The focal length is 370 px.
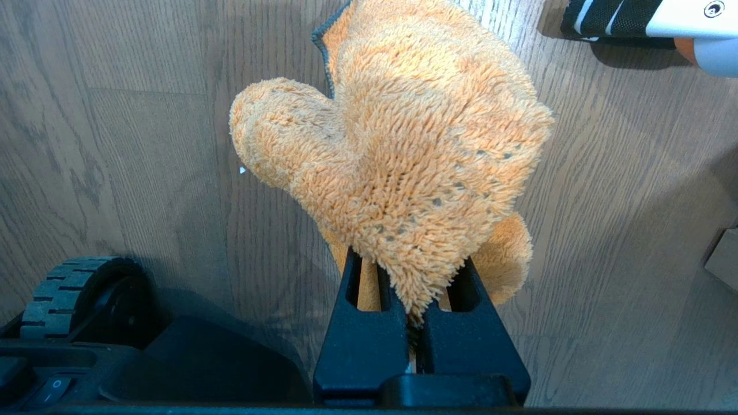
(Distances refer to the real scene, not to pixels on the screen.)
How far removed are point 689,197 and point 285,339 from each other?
1.854 ft

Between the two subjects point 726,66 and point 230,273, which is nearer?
point 726,66

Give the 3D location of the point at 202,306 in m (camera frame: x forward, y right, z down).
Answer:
(0.518, -0.232, 0.142)

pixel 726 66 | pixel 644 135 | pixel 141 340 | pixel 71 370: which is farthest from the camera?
pixel 141 340

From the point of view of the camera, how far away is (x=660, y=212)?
1.481 ft

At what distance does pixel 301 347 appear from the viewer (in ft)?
1.798

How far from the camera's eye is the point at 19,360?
301mm

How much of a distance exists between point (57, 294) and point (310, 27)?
38.1cm

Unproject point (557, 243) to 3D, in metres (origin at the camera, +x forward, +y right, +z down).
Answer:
(0.472, 0.247, 0.049)

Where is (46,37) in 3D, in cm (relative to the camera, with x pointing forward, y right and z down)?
(37.7, -32.8, -17.2)

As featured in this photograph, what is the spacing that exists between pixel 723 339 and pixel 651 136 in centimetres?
36.6

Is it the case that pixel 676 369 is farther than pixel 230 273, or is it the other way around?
pixel 676 369

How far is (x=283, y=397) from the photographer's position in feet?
1.499

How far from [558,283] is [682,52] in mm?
312

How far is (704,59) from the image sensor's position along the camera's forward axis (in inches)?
10.50

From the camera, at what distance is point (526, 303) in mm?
512

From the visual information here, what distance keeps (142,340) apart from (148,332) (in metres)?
0.015

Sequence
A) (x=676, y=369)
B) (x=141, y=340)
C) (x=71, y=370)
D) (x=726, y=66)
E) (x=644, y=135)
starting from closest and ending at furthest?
(x=726, y=66)
(x=71, y=370)
(x=644, y=135)
(x=141, y=340)
(x=676, y=369)

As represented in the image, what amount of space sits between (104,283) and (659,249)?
0.686m

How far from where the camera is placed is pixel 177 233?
1.547ft

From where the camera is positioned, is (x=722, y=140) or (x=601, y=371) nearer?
(x=722, y=140)

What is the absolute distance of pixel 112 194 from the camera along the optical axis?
0.449m

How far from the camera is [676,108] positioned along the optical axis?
40.1cm
